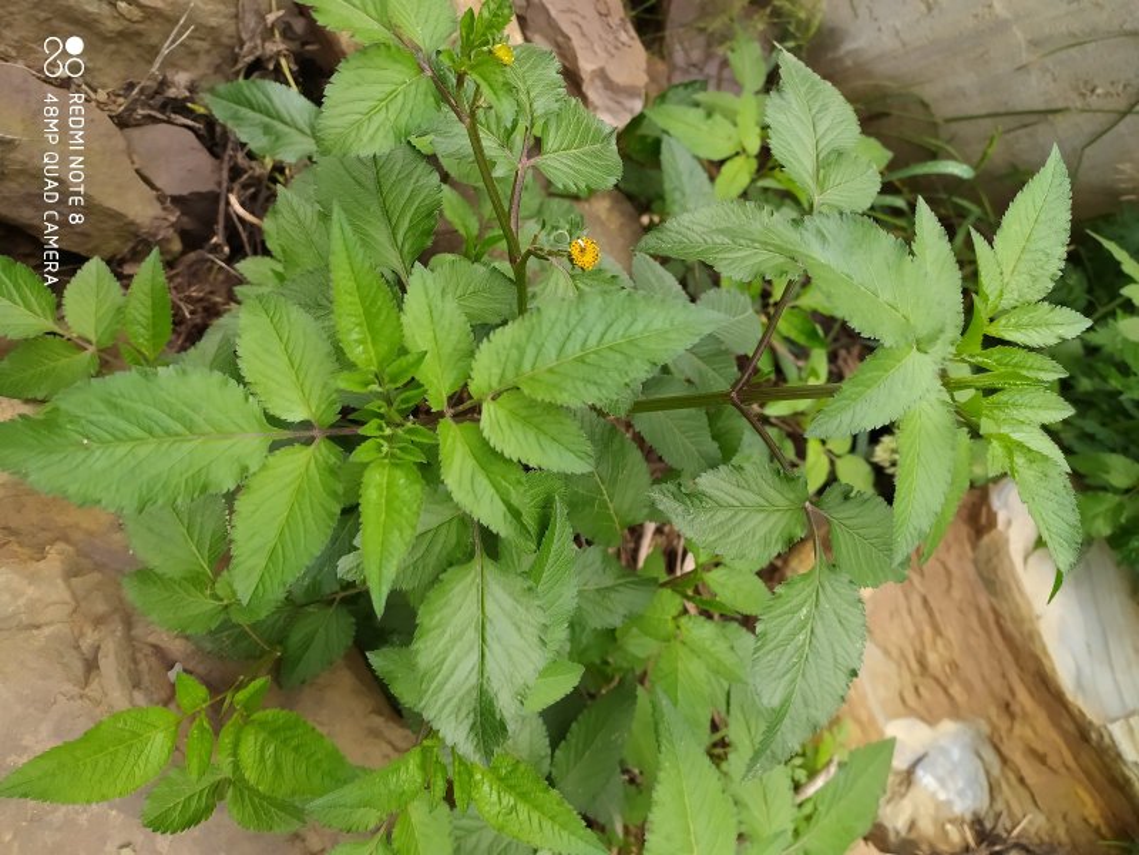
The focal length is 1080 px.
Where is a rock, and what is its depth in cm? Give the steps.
Location: (180, 175)
Edges: (150, 124), (212, 235)
Size in pixels = √((212 − 150)² + (235 − 124)²) = 127 px
Physical size ≈ 5.4 cm
Distance = focal length × physical size / size in pixels = 1080 × 5.4 / 127 = 45.9 cm
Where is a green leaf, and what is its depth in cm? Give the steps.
Location: (587, 348)
Edges: (473, 374), (712, 317)
Size in pixels = √((712 − 473)² + (374 − 317)²) = 246 px
Physical size ≈ 6.2 cm
Distance = focal length × physical size / size in pixels = 1080 × 6.2 / 246 = 27.2 cm
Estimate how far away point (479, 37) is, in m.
0.285
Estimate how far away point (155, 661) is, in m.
0.363
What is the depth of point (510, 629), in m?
0.289
